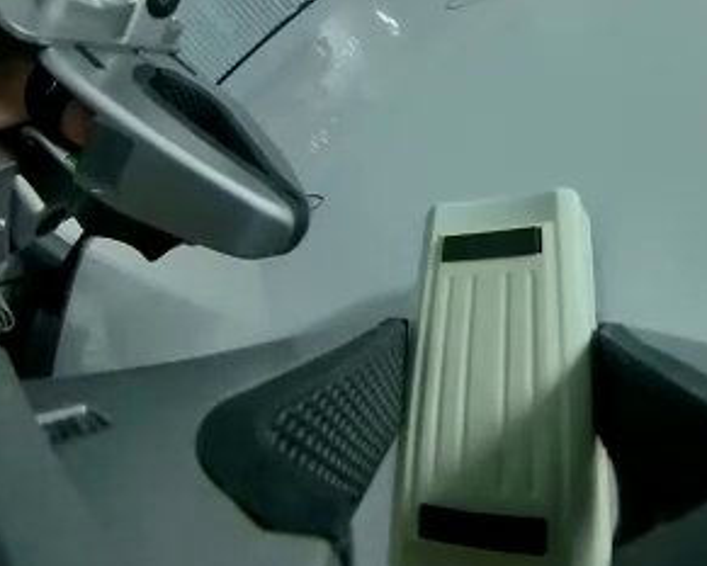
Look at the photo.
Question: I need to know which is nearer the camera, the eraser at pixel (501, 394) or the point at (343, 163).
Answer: Looks like the eraser at pixel (501, 394).

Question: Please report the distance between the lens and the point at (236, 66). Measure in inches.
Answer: That's 25.6in.

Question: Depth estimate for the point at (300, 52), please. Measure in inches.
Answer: 17.5in, roughly.

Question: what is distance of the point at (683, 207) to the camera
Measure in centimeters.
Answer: Estimated at 9.2cm.

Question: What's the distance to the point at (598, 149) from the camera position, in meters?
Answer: Approximately 0.122m.

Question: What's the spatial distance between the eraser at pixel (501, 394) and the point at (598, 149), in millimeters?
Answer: approx 109mm

